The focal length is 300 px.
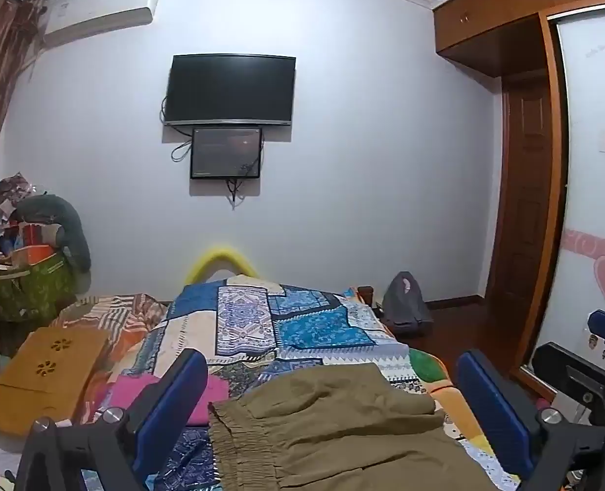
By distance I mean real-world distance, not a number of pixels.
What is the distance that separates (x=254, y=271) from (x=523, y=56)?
243.4cm

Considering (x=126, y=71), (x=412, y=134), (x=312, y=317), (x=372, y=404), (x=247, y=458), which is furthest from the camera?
(x=412, y=134)

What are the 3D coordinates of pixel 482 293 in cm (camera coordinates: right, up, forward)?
(160.7, -41.1, 233.1)

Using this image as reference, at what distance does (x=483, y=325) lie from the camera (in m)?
1.960

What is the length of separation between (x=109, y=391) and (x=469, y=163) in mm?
2555

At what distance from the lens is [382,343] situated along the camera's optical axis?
710 mm

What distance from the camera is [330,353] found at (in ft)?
2.201

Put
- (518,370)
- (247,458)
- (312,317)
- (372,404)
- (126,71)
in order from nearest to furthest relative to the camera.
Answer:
(247,458) < (372,404) < (312,317) < (518,370) < (126,71)

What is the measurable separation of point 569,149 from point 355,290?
128.3cm

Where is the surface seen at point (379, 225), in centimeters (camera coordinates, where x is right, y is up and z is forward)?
(52.1, 13.9, 199.9)

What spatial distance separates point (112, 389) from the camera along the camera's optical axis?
0.529 meters

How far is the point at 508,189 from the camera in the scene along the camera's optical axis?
6.574 feet

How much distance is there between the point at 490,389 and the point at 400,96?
2.153 meters

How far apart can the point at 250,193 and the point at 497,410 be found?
1765 millimetres

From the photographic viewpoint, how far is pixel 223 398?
0.546 m

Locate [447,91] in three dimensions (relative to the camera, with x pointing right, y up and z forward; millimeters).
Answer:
(1073, 1215, 1900)

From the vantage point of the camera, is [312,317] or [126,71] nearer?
[312,317]

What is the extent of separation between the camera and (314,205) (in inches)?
73.40

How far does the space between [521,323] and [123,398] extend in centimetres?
249.2

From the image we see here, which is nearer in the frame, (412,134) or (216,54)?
(216,54)

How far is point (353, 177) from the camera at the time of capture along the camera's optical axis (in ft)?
6.181

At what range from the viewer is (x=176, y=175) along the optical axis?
1.631 metres

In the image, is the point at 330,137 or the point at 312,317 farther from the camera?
the point at 330,137
